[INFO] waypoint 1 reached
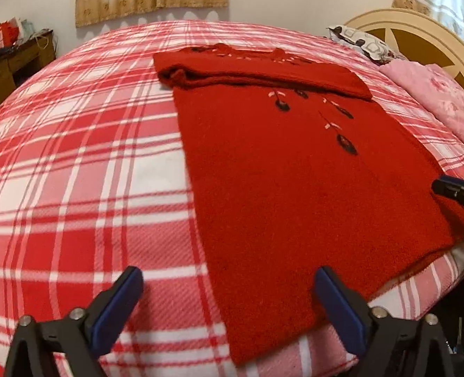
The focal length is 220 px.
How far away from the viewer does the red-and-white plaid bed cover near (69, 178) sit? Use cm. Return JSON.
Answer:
{"estimate_cm": 14.6}
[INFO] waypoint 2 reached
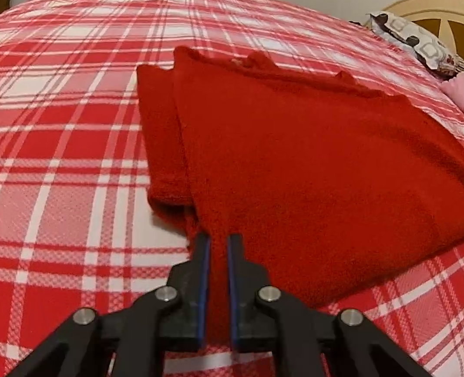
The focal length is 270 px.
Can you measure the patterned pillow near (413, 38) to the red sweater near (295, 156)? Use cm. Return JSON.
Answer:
{"estimate_cm": 120.6}
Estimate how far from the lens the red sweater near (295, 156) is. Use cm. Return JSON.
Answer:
{"estimate_cm": 17.5}
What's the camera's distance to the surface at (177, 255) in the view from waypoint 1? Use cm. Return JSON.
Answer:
{"estimate_cm": 12.2}
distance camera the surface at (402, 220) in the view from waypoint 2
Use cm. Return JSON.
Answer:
{"estimate_cm": 16.3}
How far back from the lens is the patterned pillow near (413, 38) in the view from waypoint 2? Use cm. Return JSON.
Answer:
{"estimate_cm": 84.2}
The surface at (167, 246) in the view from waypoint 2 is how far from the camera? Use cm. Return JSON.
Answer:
{"estimate_cm": 13.5}
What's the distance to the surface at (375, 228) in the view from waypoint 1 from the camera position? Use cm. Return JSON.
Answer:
{"estimate_cm": 13.9}
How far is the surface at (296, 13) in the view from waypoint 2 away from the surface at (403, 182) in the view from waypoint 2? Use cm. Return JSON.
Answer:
{"estimate_cm": 85.9}
